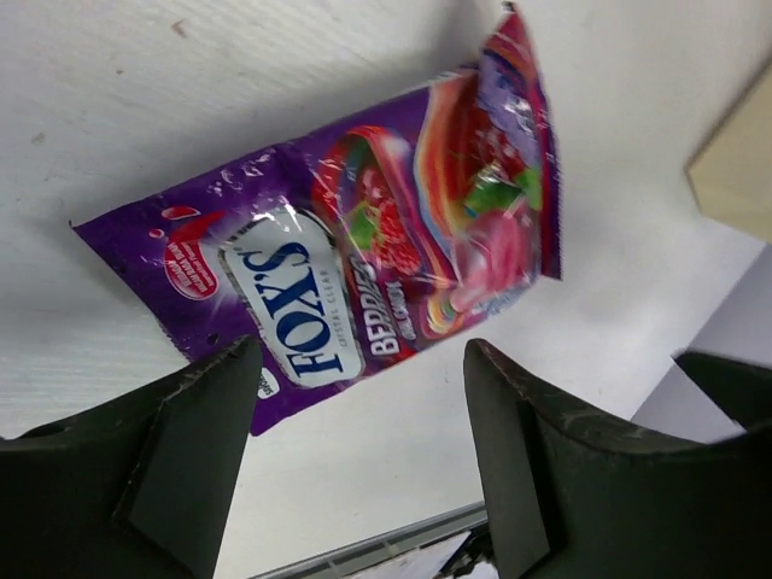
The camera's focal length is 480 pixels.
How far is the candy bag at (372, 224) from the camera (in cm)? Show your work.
Physical size ≈ 14.3 cm
Edges: (166, 331), (552, 132)
Size in the image = √((552 - 166)² + (331 - 132)²) = 434 px
Distance from the camera = focal length · physical size / size in the image = 480 · 14.3 / 434 = 15.8 cm
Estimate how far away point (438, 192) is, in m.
0.15
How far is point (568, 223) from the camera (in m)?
0.28
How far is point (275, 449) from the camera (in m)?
0.23
